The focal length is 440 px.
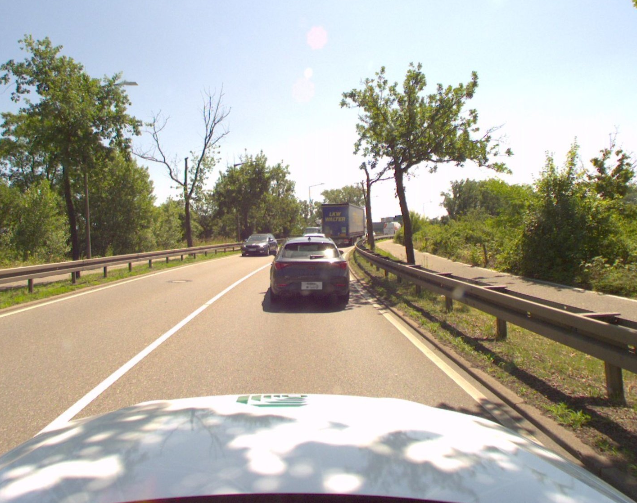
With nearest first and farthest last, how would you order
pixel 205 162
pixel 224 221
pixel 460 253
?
pixel 460 253, pixel 205 162, pixel 224 221

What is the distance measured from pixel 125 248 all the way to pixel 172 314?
21.3m

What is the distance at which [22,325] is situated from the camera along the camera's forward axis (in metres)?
6.93

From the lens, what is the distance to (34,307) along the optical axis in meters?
8.55

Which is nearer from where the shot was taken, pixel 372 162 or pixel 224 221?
pixel 372 162

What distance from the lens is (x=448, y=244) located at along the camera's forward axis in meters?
20.8

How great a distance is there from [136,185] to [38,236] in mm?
6514

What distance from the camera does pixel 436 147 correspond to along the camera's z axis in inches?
500

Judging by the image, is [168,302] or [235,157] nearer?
[168,302]

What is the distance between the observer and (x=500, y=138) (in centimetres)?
1315

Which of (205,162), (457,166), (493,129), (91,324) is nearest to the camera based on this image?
(91,324)

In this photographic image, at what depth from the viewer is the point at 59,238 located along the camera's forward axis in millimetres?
20991

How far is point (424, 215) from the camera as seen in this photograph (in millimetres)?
35739

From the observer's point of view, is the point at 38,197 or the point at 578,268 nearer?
the point at 578,268

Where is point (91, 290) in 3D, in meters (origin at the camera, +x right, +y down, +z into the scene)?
(-6.19, 1.06, 11.19)

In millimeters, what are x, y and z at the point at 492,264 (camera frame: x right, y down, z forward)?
(5651, 401, 15455)

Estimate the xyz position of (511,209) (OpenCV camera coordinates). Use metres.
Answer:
(7.34, -1.65, 18.01)

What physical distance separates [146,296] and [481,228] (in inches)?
616

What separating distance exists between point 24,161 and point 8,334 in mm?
35487

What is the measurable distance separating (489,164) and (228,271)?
392 inches

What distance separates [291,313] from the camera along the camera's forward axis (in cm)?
833

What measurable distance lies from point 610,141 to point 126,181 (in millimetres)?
23917

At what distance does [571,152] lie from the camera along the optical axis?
1116cm
